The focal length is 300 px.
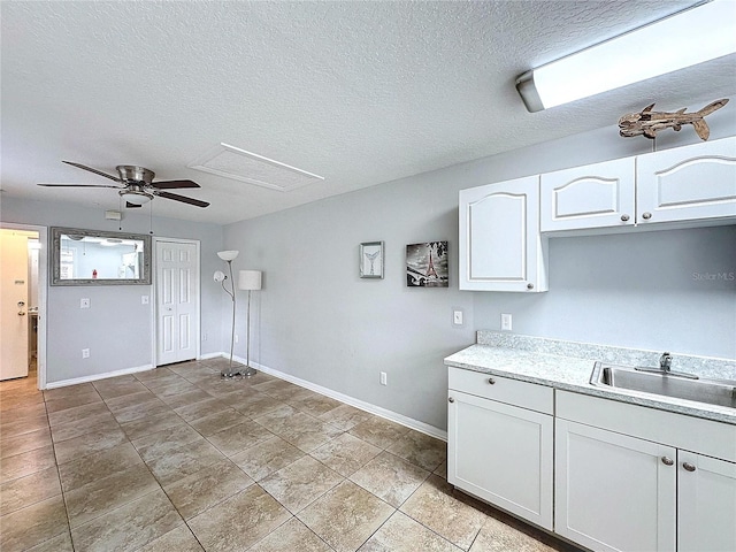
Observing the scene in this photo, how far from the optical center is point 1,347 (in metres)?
4.16

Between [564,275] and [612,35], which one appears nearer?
[612,35]

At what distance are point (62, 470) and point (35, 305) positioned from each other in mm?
4214

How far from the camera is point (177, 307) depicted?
498cm

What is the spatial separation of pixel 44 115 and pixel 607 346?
3.68 meters

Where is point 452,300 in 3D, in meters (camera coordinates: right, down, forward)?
(0.73, 0.21, 2.59)

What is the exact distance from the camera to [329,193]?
3457 millimetres

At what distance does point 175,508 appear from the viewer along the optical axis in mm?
1861

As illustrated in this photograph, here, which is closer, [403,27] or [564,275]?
[403,27]

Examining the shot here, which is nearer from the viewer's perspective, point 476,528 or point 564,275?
point 476,528

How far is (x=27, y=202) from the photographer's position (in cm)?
367

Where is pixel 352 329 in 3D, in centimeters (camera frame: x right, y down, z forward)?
(-17, 60, 336)

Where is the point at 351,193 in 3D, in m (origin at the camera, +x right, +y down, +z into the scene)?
(-0.19, -0.92, 3.37)

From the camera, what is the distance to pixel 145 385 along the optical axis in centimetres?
397

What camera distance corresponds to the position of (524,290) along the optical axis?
1.97 m

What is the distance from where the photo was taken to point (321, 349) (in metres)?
3.70

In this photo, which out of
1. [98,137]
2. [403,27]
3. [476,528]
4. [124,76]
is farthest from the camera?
[98,137]

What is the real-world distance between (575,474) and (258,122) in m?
2.64

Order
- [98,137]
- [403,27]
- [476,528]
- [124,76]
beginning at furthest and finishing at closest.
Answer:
[98,137], [476,528], [124,76], [403,27]

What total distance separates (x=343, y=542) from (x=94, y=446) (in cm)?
236

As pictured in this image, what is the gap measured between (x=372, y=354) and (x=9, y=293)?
5228 millimetres

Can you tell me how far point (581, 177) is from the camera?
1728 millimetres

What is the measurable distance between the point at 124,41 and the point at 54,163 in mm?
2049
